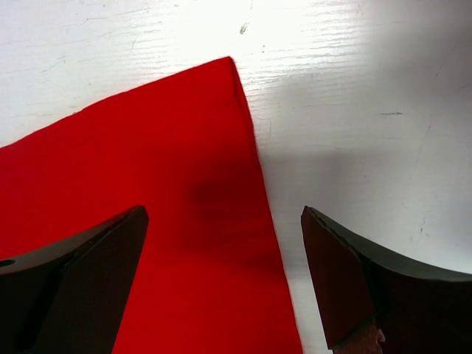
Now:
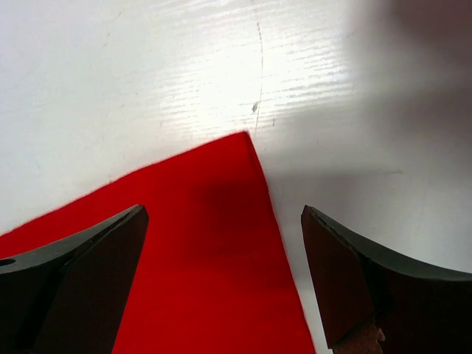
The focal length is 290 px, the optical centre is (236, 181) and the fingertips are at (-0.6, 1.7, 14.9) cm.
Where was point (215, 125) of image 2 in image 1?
[197, 50]
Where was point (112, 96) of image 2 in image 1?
[73, 7]
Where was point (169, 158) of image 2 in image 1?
[144, 85]
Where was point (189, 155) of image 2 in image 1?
[166, 85]
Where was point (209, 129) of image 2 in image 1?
[190, 54]
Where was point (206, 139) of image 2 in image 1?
[187, 65]
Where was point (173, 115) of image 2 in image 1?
[148, 34]
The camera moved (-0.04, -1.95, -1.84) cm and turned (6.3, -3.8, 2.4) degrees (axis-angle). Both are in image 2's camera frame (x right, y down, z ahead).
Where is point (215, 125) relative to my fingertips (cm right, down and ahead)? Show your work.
Match in image 1: (197, 50)
Lens distortion: small
Without the rotation = (197, 50) rotated by (-6.3, 3.8, -2.4) degrees = (213, 89)
Parallax in y = 89 − 125 = -36 px
Pixels from centre = 89 − 181 = -92 px
Depth = (focal length × move down − pixels from centre × move ahead) ÷ parallax = (290 × (-1.95) − (-92) × (-1.84)) ÷ (-36) = (-565.5 − 169.28) ÷ (-36) = -734.78 ÷ (-36) = 20.4 cm
Right of the camera = (x − centre x) × depth ÷ focal length = (215 − 236) × 20.4 ÷ 290 = -1.5 cm
Down from the camera = (y − centre y) × depth ÷ focal length = (125 − 181) × 20.4 ÷ 290 = -3.9 cm
From the fingertips = (right, down, depth) − fingertips = (-1.5, -3.9, 20.4) − (-0.6, 1.7, 14.9) = (-0.9, -5.6, 5.5) cm
Is that point where the fingertips would close? no
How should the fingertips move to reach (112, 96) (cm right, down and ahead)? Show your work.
Match in image 1: (73, 7)
Lens distortion: small
Without the rotation = (73, 7) rotated by (-6.3, 3.8, -2.4) degrees = (100, 59)
Parallax in y = 59 − 96 = -37 px
Pixels from centre = 59 − 181 = -122 px
Depth = (focal length × move down − pixels from centre × move ahead) ÷ parallax = (290 × (-1.95) − (-122) × (-1.84)) ÷ (-37) = (-565.5 − 224.48) ÷ (-37) = -789.98 ÷ (-37) = 21.4 cm
Right of the camera = (x − centre x) × depth ÷ focal length = (112 − 236) × 21.4 ÷ 290 = -9.2 cm
Down from the camera = (y − centre y) × depth ÷ focal length = (96 − 181) × 21.4 ÷ 290 = -6.3 cm
From the fingertips = (right, down, depth) − fingertips = (-9.2, -6.3, 21.4) − (-0.6, 1.7, 14.9) = (-8.6, -8.0, 6.5) cm
Is that point where the fingertips would close? no
